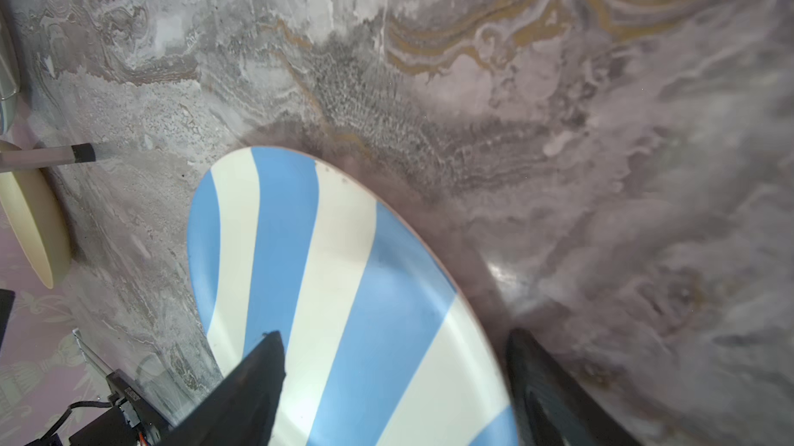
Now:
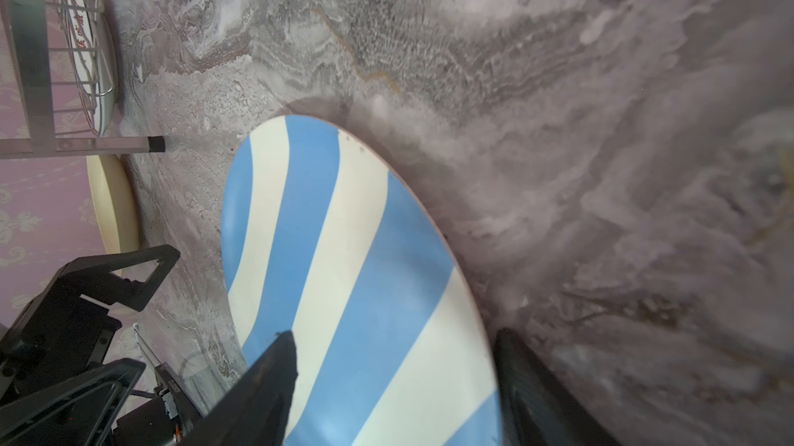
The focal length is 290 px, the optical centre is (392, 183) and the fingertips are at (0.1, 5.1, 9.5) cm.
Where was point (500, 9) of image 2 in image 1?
[471, 104]
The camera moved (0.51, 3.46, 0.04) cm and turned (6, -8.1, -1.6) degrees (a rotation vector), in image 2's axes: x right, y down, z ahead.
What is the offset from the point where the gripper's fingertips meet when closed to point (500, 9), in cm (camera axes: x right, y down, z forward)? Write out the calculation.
In image 1: (471, 104)
Lens distortion: small
With the camera's turn undone = (471, 104) rotated by (-6, 8.1, 1.6) degrees = (517, 136)
Shift in y = 136 − 9 = 127 px
Pixels from centre = 136 − 183 = -47 px
Depth = (focal length × move down − pixels from centre × move ahead) ÷ shift = (290 × 3.46 − (-47) × 0.04) ÷ 127 = (1003.4 − (-1.88)) ÷ 127 = 1005.28 ÷ 127 = 7.9 cm
Right of the camera ≈ 2.9 cm
Down from the camera ≈ -4.4 cm
From the fingertips = (right, down, depth) − fingertips = (2.9, -4.4, 7.9) − (0.1, 5.1, 9.5) = (2.8, -9.5, -1.6) cm
Would closing now pinch that exact spot? no
